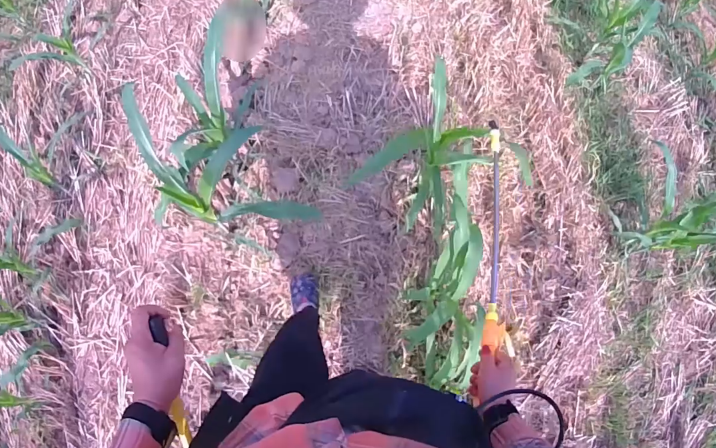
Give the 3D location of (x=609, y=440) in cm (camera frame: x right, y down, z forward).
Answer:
(92.5, 76.1, 113.0)

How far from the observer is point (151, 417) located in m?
0.370

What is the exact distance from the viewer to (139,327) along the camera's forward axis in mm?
407

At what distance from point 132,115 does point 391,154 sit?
0.787m

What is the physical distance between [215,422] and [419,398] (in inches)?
13.94

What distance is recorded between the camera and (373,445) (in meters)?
0.301

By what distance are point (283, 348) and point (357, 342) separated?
0.404 m

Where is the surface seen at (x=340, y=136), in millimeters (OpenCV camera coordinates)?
(-56, -279, 1287)

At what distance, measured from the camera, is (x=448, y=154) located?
109.7 centimetres

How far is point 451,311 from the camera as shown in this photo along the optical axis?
1004mm

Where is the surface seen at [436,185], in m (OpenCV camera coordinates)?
(0.218, -0.108, 1.129)

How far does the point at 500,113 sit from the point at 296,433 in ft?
4.340

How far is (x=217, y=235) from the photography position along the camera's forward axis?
1.294 meters

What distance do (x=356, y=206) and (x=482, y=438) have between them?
964mm

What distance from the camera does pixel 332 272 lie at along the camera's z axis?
1.227 metres

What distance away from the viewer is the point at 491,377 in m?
0.550

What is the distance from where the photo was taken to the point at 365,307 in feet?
3.974
